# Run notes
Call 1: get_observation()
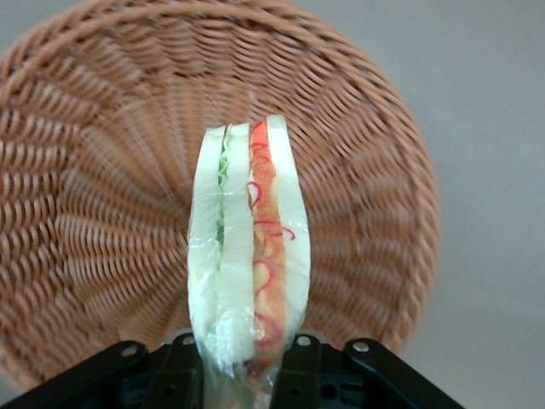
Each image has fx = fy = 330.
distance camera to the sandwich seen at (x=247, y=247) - 126 mm.
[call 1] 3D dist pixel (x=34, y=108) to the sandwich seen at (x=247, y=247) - 164 mm.
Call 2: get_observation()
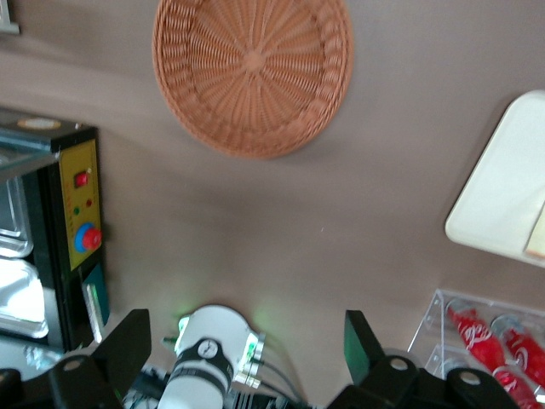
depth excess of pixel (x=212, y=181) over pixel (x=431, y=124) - 90 mm.
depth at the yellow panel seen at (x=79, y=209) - 595 mm.
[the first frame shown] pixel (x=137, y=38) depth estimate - 188 mm.
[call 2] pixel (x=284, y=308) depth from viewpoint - 724 mm.
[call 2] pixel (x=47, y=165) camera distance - 499 mm.
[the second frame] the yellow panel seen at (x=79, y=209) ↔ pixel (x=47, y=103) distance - 203 mm.
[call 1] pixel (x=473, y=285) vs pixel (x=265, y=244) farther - Pixel (x=473, y=285).
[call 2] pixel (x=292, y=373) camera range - 803 mm.
